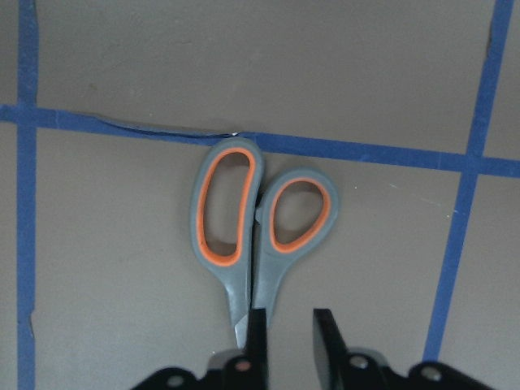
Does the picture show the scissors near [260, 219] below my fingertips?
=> no
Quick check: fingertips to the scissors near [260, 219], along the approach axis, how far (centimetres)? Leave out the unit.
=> 5.0
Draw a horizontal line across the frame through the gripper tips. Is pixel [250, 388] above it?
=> no
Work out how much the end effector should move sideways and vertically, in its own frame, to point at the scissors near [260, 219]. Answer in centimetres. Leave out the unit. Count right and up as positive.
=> -1.3, 4.0
